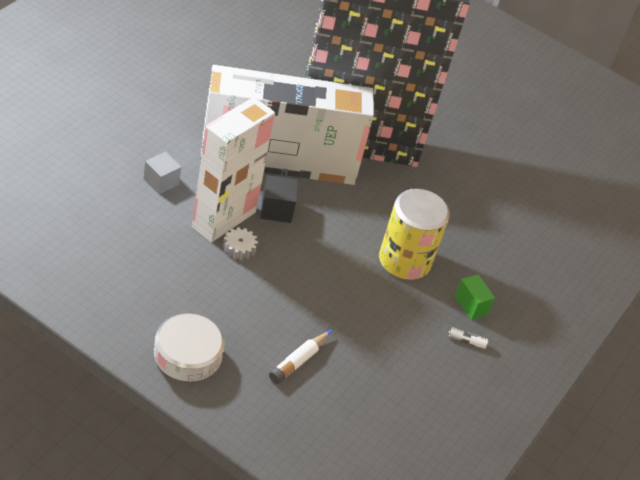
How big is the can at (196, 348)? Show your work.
Real size ≈ 8.4 cm
Endpoints: (154, 348), (223, 348)
Apparent size = 223 − 154 = 69 px
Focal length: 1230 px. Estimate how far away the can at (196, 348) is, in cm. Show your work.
Distance = focal length × real size / apparent size = 1230 × 8.4 / 69 = 149.7 cm
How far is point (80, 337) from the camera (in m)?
1.533
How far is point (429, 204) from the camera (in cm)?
163.9
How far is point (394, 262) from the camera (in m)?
1.670
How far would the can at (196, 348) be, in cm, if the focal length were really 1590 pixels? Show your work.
Distance = focal length × real size / apparent size = 1590 × 8.4 / 69 = 193.6 cm
